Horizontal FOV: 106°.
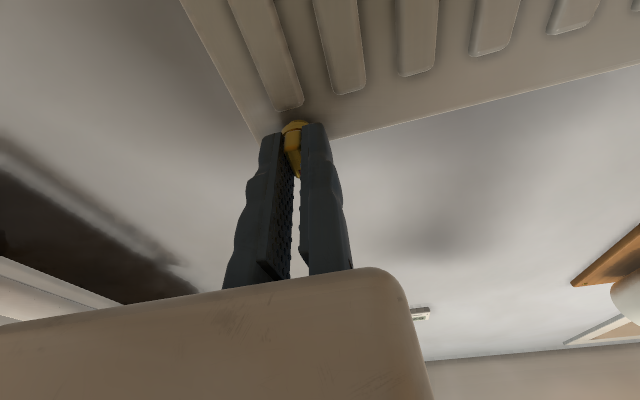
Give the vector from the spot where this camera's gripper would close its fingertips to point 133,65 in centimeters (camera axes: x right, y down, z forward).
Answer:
(-14.4, -7.8, 6.4)

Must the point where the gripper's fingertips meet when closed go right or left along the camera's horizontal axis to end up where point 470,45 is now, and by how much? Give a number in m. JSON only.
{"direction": "right", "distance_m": 0.079}

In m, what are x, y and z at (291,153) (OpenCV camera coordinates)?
(-0.014, -0.023, 0.119)

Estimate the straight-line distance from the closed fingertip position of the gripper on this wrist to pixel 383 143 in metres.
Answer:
0.153

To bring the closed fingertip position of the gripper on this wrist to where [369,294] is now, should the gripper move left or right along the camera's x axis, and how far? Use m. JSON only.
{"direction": "right", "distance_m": 0.018}

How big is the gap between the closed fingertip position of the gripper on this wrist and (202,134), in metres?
0.163

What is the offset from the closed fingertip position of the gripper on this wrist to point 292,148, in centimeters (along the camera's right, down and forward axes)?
(-0.6, 0.6, -1.5)

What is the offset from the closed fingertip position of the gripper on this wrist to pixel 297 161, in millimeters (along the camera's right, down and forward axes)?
(-4, 12, -10)

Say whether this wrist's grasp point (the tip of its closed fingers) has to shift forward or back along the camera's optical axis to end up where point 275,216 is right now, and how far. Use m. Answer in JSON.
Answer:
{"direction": "back", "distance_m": 0.042}

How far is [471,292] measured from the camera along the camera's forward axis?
589 millimetres

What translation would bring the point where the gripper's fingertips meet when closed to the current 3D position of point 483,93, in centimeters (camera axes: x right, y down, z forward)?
(9.7, -2.7, 0.0)

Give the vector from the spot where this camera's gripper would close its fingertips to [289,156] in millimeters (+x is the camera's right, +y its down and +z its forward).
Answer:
(-8, 10, -13)

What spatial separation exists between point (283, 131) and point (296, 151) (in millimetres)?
21

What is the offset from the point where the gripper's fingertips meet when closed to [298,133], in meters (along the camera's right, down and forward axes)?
(-0.004, -0.003, -0.009)

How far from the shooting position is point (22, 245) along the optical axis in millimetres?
375

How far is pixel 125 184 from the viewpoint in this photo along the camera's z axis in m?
0.291

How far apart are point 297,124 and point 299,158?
0.022 meters

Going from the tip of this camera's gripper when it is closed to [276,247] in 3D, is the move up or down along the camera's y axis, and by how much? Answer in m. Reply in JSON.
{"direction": "down", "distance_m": 0.048}

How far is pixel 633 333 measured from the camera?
3.189 ft
